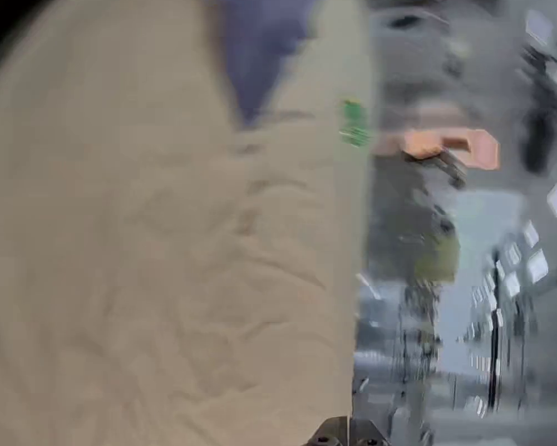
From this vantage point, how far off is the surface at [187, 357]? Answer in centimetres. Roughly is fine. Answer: 35 centimetres
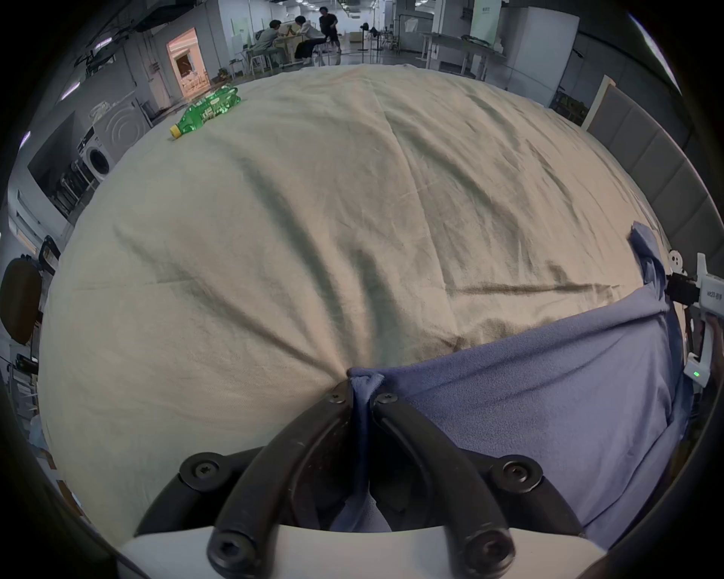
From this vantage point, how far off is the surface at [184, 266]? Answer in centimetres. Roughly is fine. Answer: 11 centimetres
